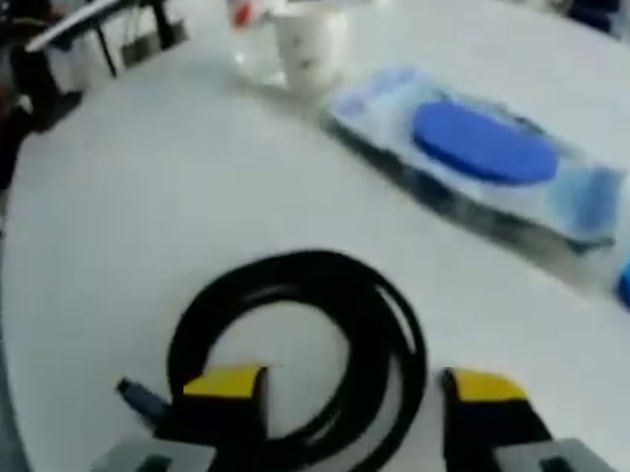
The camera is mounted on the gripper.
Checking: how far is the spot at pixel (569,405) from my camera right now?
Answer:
Approx. 95 millimeters.
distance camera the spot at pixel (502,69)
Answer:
Approx. 301 millimeters.
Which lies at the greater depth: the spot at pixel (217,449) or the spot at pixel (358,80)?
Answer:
The spot at pixel (358,80).
